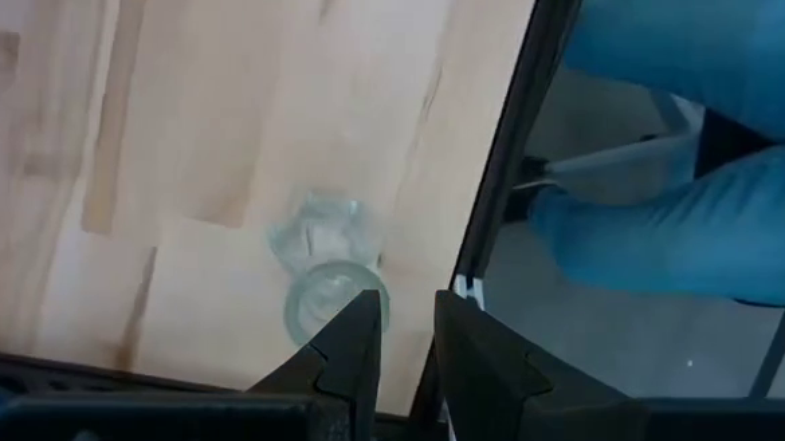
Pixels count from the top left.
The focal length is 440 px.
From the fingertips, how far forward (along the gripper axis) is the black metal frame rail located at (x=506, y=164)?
19 cm
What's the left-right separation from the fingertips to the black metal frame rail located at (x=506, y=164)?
8 cm right
